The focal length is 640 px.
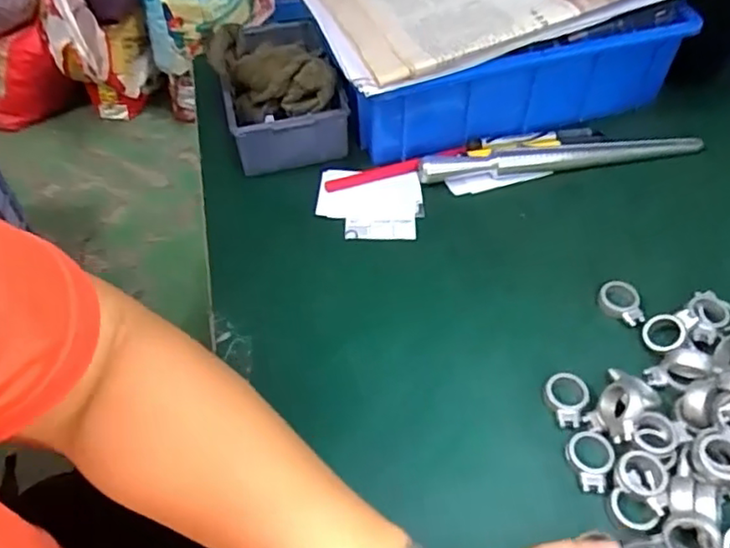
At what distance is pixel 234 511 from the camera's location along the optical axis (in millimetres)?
289

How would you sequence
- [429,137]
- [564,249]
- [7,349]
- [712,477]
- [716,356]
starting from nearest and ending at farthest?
[7,349], [712,477], [716,356], [564,249], [429,137]

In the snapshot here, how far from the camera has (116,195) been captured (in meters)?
1.72

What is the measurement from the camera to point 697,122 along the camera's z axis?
1.869 feet

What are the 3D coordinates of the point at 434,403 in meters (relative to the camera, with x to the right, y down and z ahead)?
(0.044, 0.081, 0.398)

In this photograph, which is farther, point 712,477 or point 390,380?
point 390,380

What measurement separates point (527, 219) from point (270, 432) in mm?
278

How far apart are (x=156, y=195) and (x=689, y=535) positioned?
1559 mm

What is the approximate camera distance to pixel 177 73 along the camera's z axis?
1857 millimetres

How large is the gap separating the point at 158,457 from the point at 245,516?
4.8cm

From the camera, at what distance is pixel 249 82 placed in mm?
533

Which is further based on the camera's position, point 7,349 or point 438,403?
point 438,403

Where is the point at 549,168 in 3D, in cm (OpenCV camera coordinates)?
(15.1, -8.6, 52.1)

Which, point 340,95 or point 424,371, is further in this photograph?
point 340,95

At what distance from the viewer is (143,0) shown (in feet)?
6.06

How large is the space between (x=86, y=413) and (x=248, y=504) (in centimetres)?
8.7

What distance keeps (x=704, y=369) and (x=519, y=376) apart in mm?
107

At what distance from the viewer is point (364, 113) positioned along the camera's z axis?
490mm

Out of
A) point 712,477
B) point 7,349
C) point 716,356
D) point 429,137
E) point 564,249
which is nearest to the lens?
point 7,349

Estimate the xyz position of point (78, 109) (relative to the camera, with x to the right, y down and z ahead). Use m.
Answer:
(-0.934, -0.536, 2.056)

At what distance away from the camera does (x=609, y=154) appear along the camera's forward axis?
0.53 metres

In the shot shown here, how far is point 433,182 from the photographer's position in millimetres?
515

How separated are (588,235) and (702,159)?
0.15 metres
